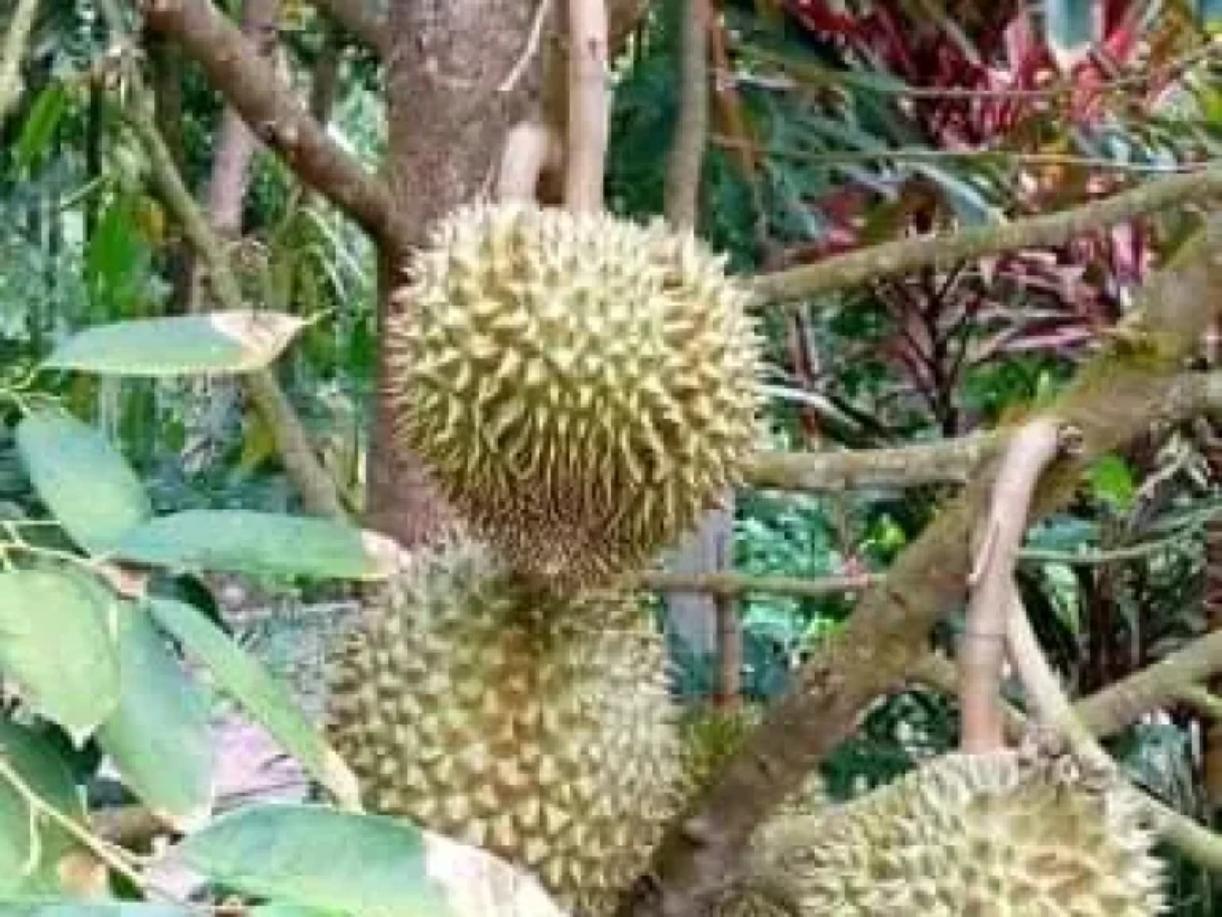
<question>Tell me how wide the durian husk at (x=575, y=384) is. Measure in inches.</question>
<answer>Somewhere near 8 in.</answer>
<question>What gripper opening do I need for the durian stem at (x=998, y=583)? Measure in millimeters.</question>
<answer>My estimate is 20 mm.</answer>
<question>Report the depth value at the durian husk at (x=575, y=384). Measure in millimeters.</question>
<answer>I'd say 1870 mm.</answer>
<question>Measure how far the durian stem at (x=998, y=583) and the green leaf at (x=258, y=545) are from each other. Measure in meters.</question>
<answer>It's about 0.37 m.</answer>
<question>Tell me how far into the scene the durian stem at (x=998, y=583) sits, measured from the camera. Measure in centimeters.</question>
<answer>It's 168 cm away.</answer>
